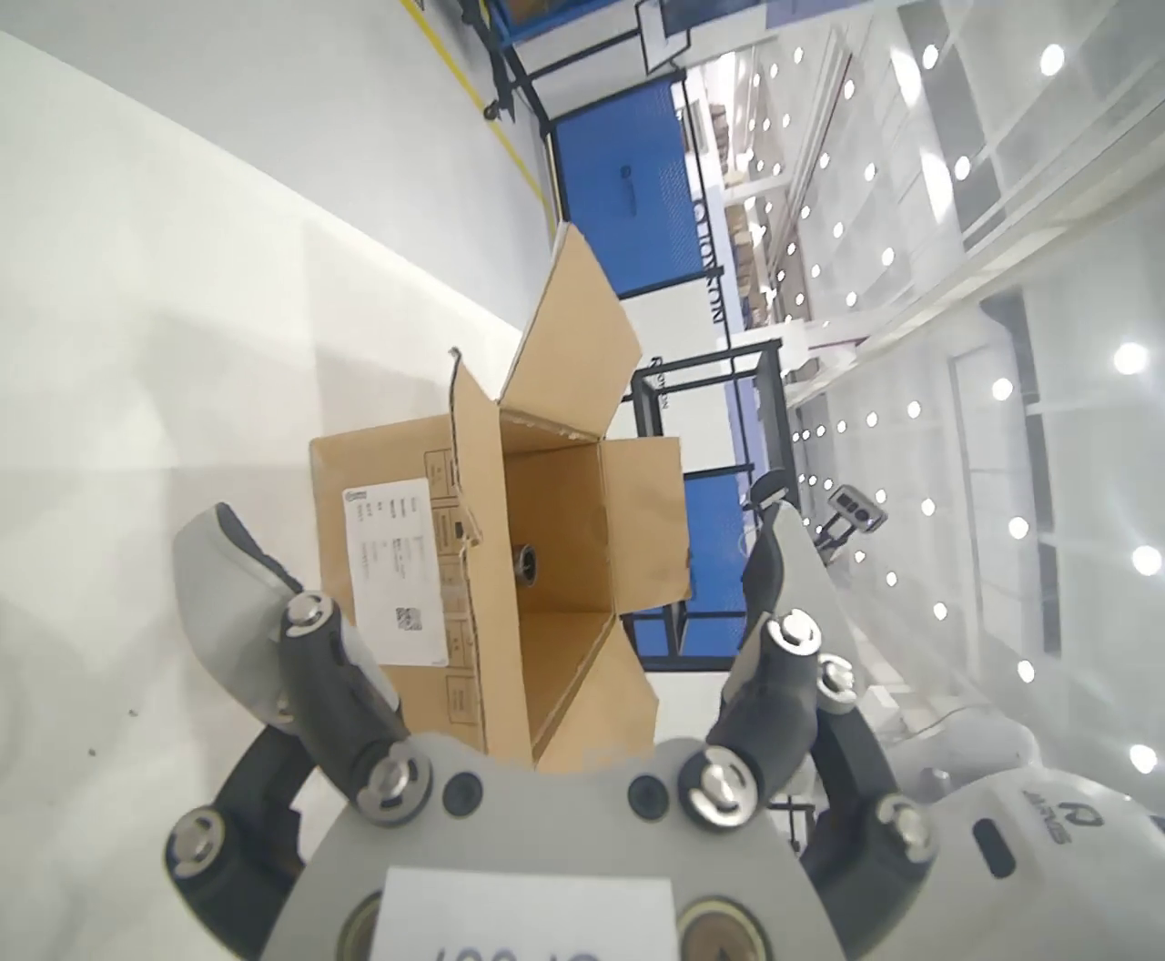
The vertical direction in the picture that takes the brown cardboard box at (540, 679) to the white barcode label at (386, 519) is up.
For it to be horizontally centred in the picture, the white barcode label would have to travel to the right.
